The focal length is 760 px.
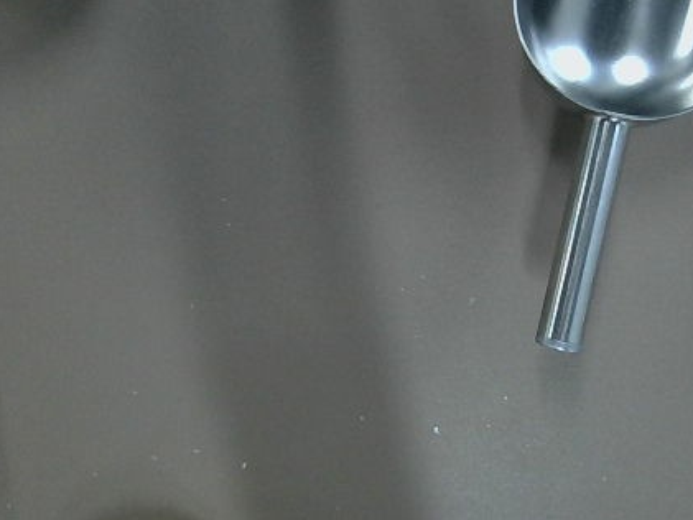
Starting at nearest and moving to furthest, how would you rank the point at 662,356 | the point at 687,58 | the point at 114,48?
the point at 687,58
the point at 662,356
the point at 114,48

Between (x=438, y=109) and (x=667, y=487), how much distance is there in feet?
0.702

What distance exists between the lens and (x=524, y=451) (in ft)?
1.206

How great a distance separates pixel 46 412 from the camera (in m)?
0.403

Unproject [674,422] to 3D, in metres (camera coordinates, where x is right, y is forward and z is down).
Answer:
(0.158, 0.354, 0.078)

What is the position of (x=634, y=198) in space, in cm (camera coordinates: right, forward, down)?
(13.5, 34.6, -2.9)

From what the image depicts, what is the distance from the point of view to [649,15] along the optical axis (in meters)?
0.316

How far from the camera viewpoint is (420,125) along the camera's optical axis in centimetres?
35.7

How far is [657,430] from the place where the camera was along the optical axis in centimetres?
35.6

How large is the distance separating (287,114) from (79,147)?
0.341ft

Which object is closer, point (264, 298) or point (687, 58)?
point (687, 58)

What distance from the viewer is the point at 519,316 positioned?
0.360 metres

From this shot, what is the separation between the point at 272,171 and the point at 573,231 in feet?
0.485

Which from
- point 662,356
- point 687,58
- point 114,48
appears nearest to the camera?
point 687,58

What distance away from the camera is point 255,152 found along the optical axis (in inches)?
14.60

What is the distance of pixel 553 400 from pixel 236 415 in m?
0.158

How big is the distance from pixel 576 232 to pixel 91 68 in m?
0.243

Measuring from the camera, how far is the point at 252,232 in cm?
37.6

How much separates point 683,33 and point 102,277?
0.294m

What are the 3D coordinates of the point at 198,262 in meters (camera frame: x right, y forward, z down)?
(-0.072, 0.382, 0.001)

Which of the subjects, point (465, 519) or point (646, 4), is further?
point (465, 519)

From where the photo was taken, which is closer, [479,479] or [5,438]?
[479,479]

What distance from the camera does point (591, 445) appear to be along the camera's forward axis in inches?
14.25
